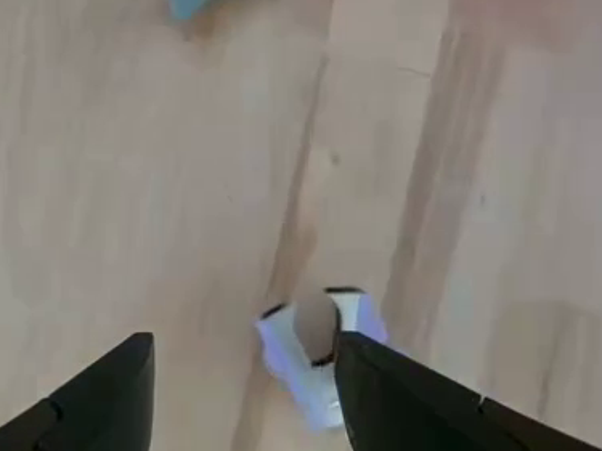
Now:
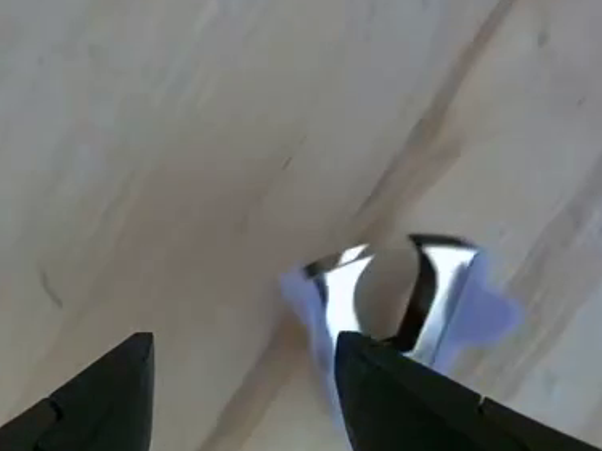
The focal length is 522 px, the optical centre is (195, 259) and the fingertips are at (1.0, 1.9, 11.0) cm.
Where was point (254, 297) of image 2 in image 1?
[235, 339]
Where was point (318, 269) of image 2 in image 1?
[270, 315]
